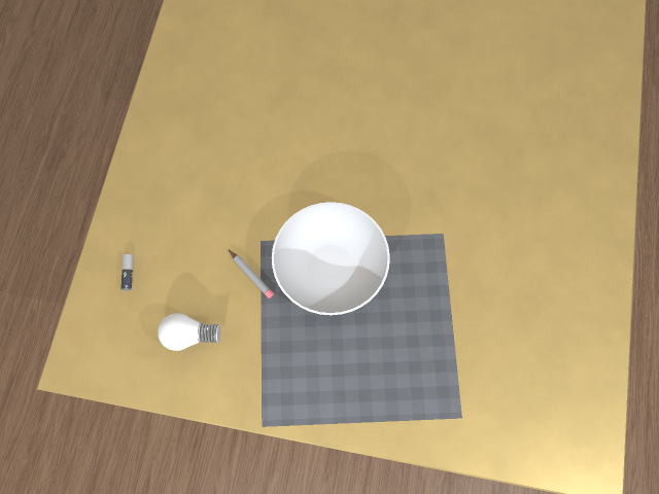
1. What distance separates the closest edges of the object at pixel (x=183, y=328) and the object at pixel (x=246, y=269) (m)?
roughly 0.075 m
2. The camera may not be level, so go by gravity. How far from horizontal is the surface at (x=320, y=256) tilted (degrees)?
roughly 0 deg
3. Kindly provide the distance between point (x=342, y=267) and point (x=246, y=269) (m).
roughly 0.135 m
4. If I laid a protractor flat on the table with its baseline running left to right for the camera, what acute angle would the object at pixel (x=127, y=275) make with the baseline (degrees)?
roughly 87 deg
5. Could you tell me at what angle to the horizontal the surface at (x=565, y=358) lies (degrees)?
roughly 0 deg
